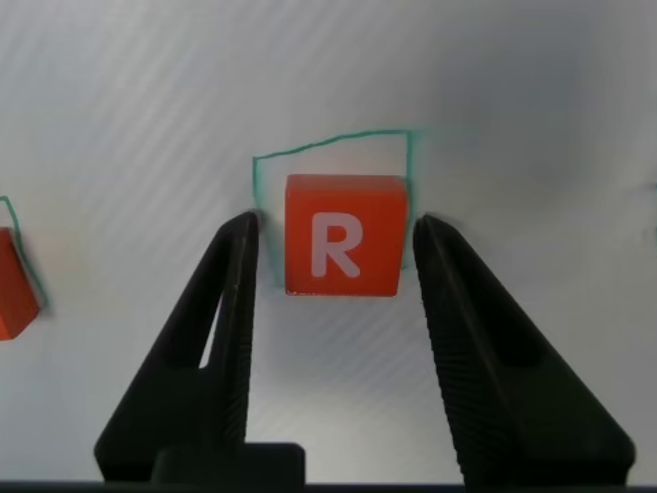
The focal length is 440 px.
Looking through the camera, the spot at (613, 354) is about 6 in away.
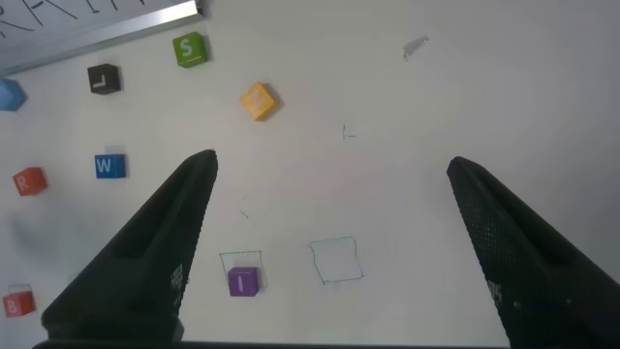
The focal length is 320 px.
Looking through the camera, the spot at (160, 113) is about 15 in away.
